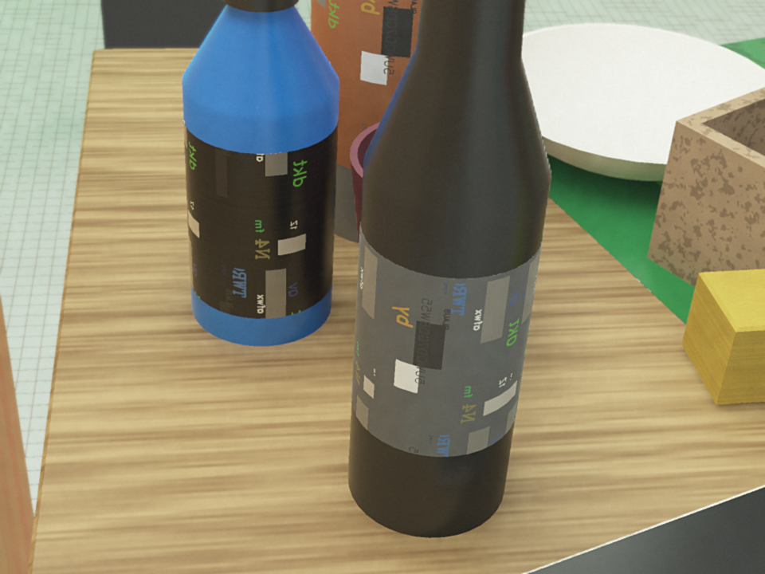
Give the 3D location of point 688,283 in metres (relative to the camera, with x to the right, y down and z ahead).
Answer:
(0.145, -0.002, 0.601)

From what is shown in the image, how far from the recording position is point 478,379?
0.419 meters

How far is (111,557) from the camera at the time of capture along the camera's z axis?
44.4 cm

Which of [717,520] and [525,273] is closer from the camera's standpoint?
[525,273]

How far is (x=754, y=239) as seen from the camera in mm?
560

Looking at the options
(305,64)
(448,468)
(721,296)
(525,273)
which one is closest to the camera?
(525,273)

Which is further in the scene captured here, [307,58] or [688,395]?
[688,395]

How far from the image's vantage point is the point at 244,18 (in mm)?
478

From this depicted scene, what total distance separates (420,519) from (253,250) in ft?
0.438

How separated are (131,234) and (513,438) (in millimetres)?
220

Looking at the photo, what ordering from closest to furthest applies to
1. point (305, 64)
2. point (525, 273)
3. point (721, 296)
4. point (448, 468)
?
point (525, 273) → point (448, 468) → point (305, 64) → point (721, 296)

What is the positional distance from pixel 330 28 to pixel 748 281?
21.2cm

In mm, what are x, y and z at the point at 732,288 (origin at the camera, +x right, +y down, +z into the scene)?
(146, 1, 526)

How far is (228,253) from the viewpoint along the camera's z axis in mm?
520

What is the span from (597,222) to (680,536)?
0.731 feet

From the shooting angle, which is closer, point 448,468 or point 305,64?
point 448,468

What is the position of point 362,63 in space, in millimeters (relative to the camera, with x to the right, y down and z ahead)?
(-9, -99, 560)

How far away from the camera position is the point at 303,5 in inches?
120.60

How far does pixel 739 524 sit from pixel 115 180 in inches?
14.03

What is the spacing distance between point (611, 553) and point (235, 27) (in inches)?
9.38

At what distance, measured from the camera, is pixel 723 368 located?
20.39 inches

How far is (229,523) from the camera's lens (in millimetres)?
460

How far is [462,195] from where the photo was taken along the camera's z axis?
1.239ft
